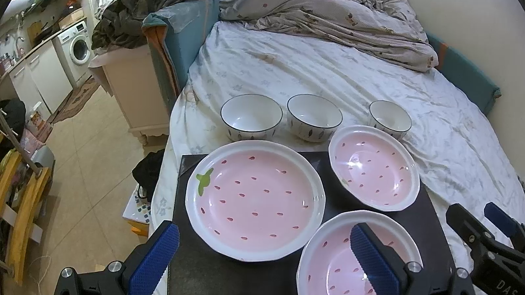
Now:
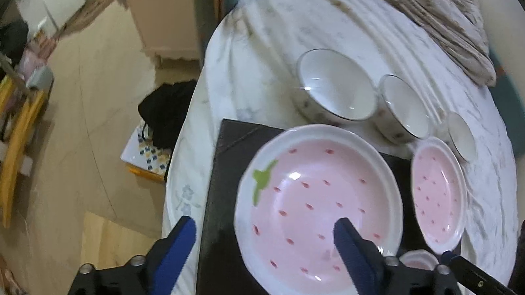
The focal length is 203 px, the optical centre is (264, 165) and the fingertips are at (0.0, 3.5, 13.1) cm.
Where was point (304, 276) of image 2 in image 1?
[244, 241]
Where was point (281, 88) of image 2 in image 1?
[219, 130]
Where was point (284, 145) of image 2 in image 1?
[216, 158]
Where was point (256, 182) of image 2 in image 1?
[199, 181]
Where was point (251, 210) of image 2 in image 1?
[197, 199]
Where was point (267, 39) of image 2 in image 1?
[208, 101]
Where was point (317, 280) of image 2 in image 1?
[254, 243]
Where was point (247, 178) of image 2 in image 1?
[192, 179]
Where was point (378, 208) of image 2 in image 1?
[301, 187]
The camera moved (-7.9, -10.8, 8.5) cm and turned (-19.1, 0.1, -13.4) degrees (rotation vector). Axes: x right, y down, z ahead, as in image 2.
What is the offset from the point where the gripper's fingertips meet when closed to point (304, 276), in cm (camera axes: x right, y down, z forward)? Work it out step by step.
In image 1: (244, 241)
Lens distortion: too large to triangulate
Estimated depth ≈ 18.0 cm
Right of the camera ≈ 4.1 cm
Down from the camera ≈ 11.2 cm
From the fingertips = (right, down, depth) − fingertips = (4.1, 11.2, 18.0) − (0.0, 3.5, 13.1) = (4.1, 7.7, 4.9) cm
Is that point where the fingertips would close? no
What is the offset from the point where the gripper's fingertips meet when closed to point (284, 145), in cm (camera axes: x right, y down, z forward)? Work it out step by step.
In image 1: (216, 158)
Lens distortion: small
Without the rotation = (216, 158) rotated by (19.1, -0.1, 13.4) degrees = (223, 75)
Disparity in y = 75 − 145 = -70 px
Pixels from centre = 75 − 165 = -90 px
Depth = (focal length × move down − pixels from centre × move ahead) ÷ disparity = (203 × (-10.8) − (-90) × 8.5) ÷ (-70) = (-2192.4 − (-765)) ÷ (-70) = -1427.4 ÷ (-70) = 20.4 cm
Right of the camera = (x − centre x) × depth ÷ focal length = (284 − 264) × 20.4 ÷ 203 = 2.0 cm
Down from the camera = (y − centre y) × depth ÷ focal length = (145 − 165) × 20.4 ÷ 203 = -2.0 cm
From the fingertips = (right, down, depth) − fingertips = (2.0, -2.0, 20.4) − (0.0, 3.5, 13.1) = (2.0, -5.5, 7.3) cm
Is that point where the fingertips would close? no
